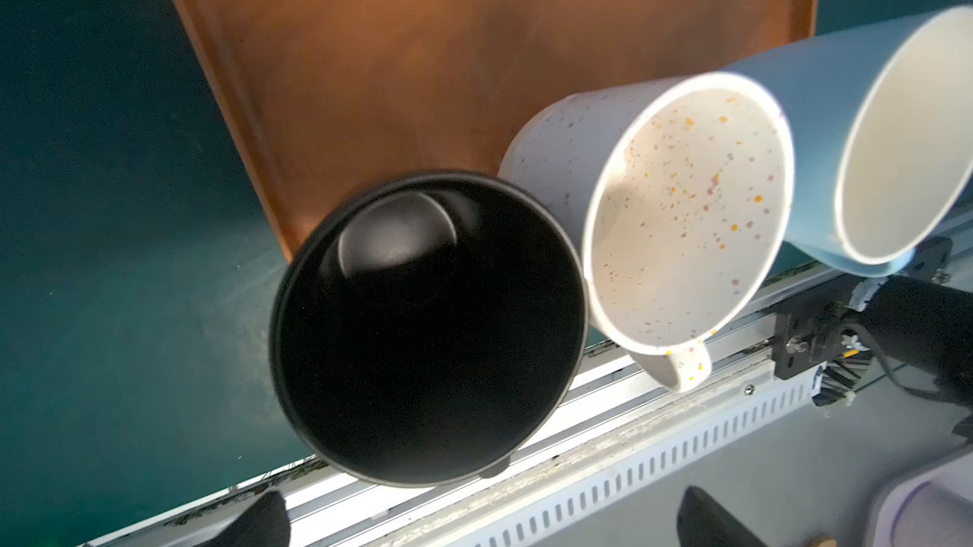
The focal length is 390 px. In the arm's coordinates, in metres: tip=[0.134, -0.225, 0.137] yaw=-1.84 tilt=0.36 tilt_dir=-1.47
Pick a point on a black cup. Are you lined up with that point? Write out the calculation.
Black cup: at (425, 301)
Spot straight below the gripper: (401, 307)
Error right in the image: about 0.013 m
Error up in the image: about 0.002 m
Image right, in the arm's axes = (cos(yaw), sin(yaw)) = (cos(-1.84), sin(-1.84)) = (-0.266, -0.964)
Image up, in the arm's axes = (-sin(yaw), cos(yaw)) = (0.964, -0.266)
Move = error right * image right + error up * image up = 0.013 * (-0.266, -0.964) + 0.002 * (0.964, -0.266) = (-0.002, -0.013) m
New position = tip + move = (0.134, -0.225) + (-0.002, -0.013) = (0.132, -0.238) m
Distance to move = sqrt((-0.002)^2 + (-0.013)^2) = 0.013 m
Lined up (within 0.02 m)? 0.013 < 0.02, so yes
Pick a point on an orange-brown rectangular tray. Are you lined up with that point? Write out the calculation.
Orange-brown rectangular tray: at (391, 25)
Spot straight below the gripper: (401, 307)
Error right in the image: about 0.004 m
Error up in the image: about 0.119 m
Image right, in the arm's axes = (cos(yaw), sin(yaw)) = (cos(-1.84), sin(-1.84)) = (-0.266, -0.964)
Image up, in the arm's axes = (-sin(yaw), cos(yaw)) = (0.964, -0.266)
Move = error right * image right + error up * image up = 0.004 * (-0.266, -0.964) + 0.119 * (0.964, -0.266) = (0.114, -0.036) m
New position = tip + move = (0.134, -0.225) + (0.114, -0.036) = (0.248, -0.261) m
Distance to move = sqrt(0.114^2 + (-0.036)^2) = 0.120 m
Lined up (within 0.02 m)? 0.120 >= 0.02, so no
